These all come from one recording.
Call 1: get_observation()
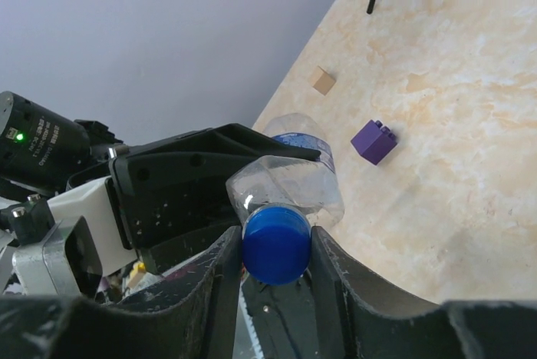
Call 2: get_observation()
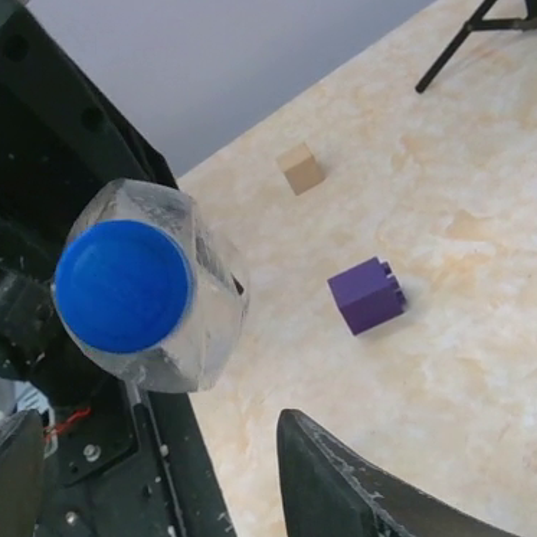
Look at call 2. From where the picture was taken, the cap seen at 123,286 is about 5 inches away.
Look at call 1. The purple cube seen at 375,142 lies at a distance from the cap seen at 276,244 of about 11 inches.
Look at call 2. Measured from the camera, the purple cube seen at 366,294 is 16 inches away.
